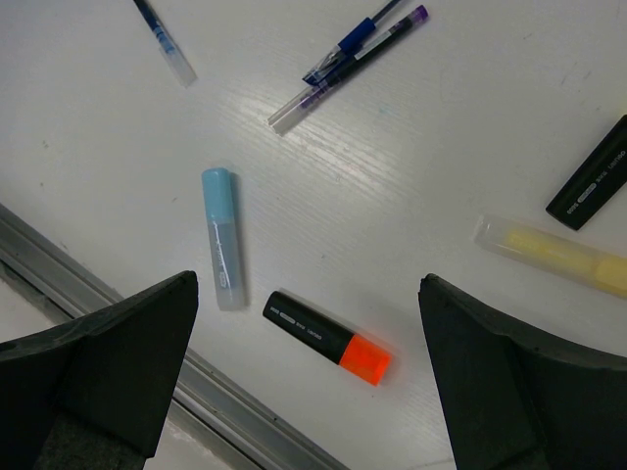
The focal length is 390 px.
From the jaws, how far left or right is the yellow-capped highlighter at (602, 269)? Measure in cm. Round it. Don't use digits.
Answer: eighteen centimetres right
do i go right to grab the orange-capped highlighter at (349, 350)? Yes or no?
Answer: yes
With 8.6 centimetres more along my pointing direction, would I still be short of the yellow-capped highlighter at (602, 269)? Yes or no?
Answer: no
